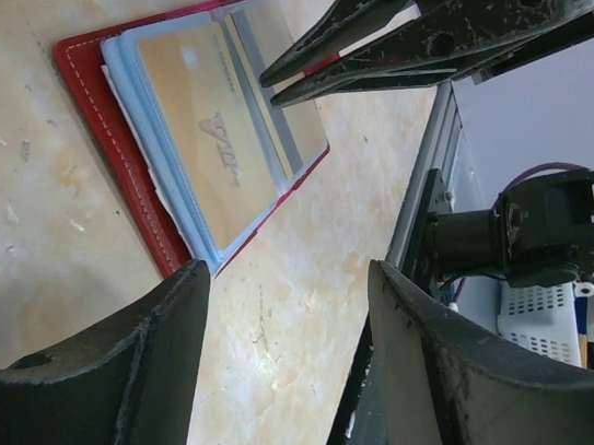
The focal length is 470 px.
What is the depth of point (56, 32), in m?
0.151
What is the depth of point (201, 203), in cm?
18.6
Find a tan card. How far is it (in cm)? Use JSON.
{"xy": [187, 58], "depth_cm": 18.6}
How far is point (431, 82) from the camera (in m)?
0.205
